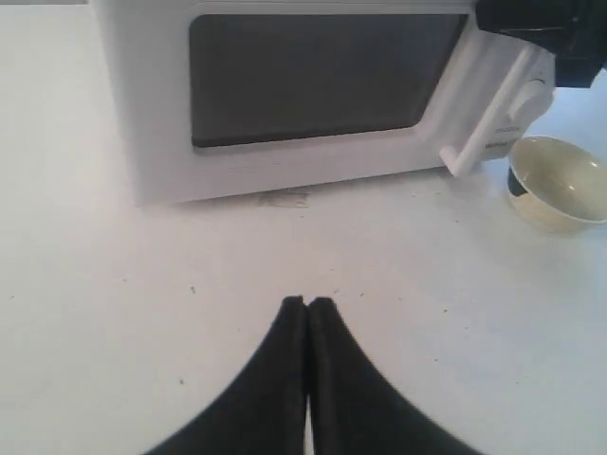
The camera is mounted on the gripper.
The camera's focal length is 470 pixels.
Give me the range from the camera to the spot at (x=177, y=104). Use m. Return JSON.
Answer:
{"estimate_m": 0.343}
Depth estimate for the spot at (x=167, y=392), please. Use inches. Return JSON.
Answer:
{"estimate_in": 13.5}
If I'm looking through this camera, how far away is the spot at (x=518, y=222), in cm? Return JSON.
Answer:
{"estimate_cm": 53.5}
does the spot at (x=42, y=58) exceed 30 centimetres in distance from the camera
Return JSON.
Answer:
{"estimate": true}
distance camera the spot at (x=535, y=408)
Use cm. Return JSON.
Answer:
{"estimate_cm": 38.3}
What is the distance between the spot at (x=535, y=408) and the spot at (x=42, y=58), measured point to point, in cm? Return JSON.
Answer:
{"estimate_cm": 62.9}
